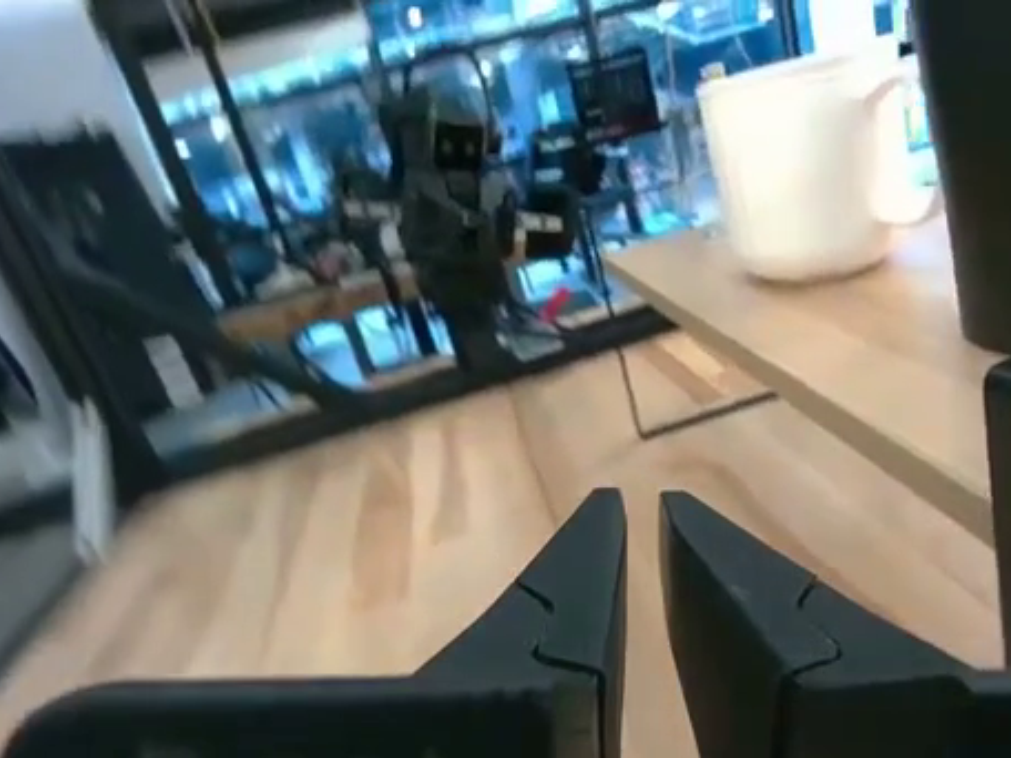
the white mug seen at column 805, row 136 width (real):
8 cm
